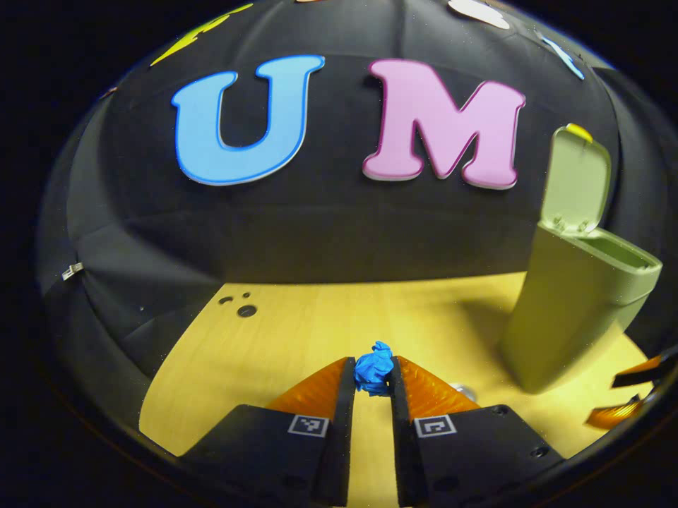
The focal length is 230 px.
I need to know: is the spot at <394, 134> nearer the camera than the spot at <232, 183> is? Yes or no? Answer: Yes.
camera to the spot at <268, 200> longer than camera to the spot at <470, 360>? Yes or no? Answer: Yes.
Where along the depth axis is the spot at <546, 261>, counting from the camera (cm)? Answer: About 22.7 cm.
